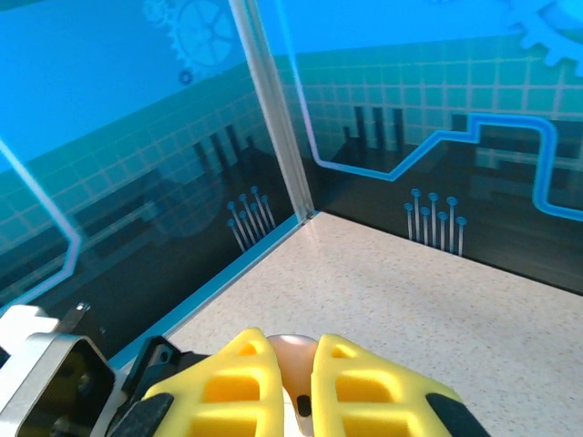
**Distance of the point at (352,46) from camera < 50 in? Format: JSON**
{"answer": true}

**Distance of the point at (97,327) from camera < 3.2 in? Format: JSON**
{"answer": false}

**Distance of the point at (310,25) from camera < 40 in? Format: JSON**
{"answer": true}

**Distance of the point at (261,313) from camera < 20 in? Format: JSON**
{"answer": false}

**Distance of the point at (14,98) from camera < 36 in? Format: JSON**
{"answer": true}

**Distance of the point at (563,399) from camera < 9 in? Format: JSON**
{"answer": false}

